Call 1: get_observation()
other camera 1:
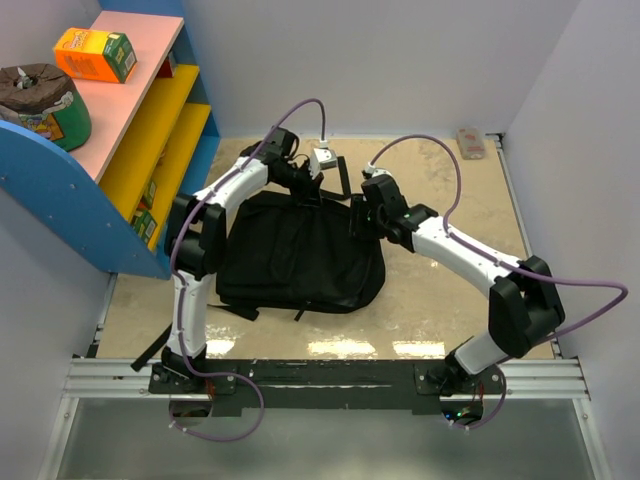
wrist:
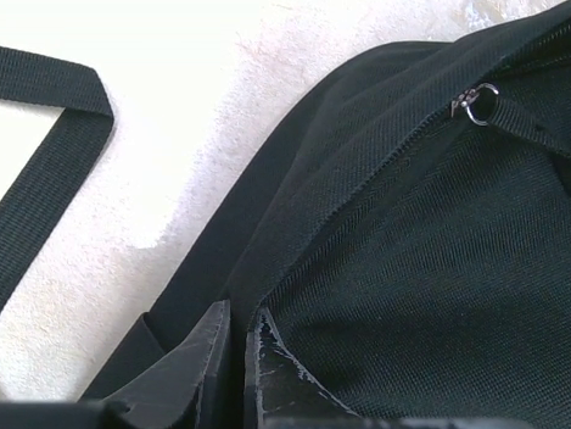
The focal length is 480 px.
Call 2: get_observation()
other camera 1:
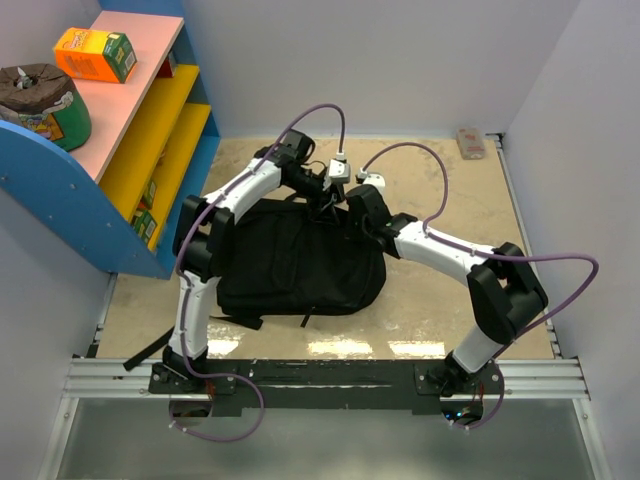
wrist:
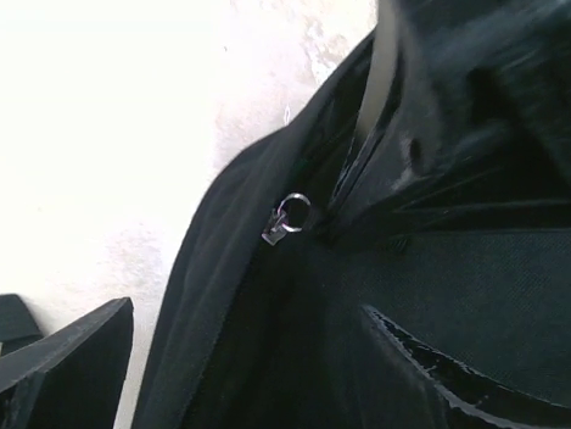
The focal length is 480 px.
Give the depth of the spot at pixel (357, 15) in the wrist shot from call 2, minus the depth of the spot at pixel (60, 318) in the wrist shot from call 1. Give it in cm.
8.7 centimeters

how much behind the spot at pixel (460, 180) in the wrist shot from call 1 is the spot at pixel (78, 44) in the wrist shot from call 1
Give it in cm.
4.4 centimeters

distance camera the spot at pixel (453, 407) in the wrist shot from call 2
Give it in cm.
7.6 centimeters

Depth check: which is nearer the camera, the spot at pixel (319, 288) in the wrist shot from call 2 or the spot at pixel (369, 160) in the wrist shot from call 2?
the spot at pixel (369, 160) in the wrist shot from call 2

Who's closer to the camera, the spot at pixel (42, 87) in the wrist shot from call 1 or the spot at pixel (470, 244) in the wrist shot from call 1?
the spot at pixel (470, 244) in the wrist shot from call 1

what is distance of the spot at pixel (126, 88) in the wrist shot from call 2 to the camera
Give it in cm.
26.2 centimeters

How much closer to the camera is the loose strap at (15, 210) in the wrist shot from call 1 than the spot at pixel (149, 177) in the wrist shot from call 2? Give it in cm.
4.8 centimeters

